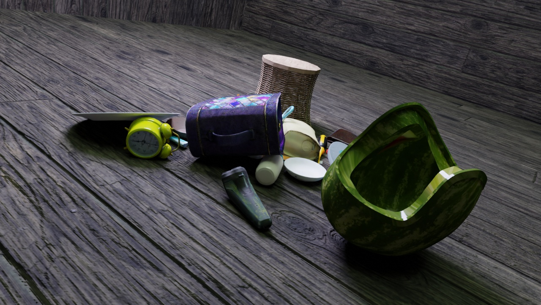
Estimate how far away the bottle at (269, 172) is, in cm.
89.4
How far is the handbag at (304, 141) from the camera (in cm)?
105.1
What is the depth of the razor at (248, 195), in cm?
72.5
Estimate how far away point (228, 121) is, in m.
0.831
